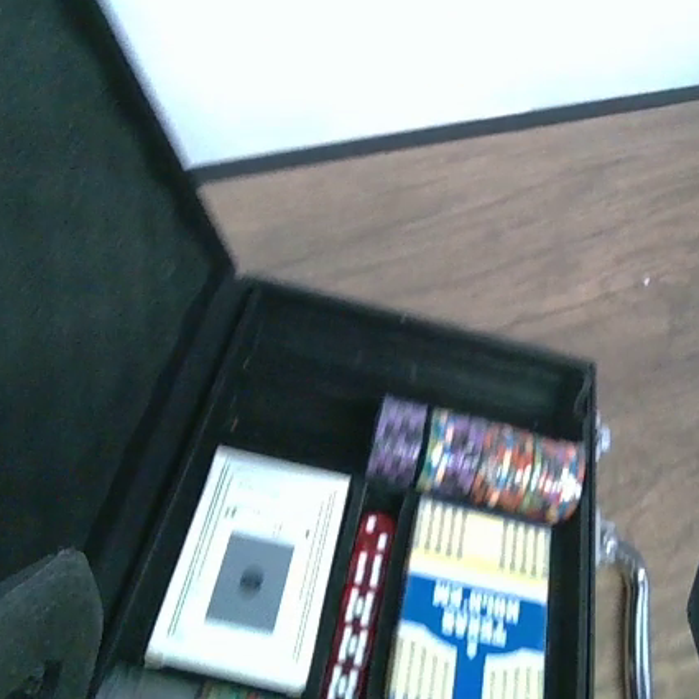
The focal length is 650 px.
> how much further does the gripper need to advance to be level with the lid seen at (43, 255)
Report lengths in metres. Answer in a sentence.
Along the tool axis, the lid seen at (43, 255) sits beyond the tool tip by 0.153 metres.
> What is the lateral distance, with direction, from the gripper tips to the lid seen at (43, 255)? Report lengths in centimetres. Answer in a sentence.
The lateral shift required before the jaws line up with the lid seen at (43, 255) is 12.7 centimetres to the left.
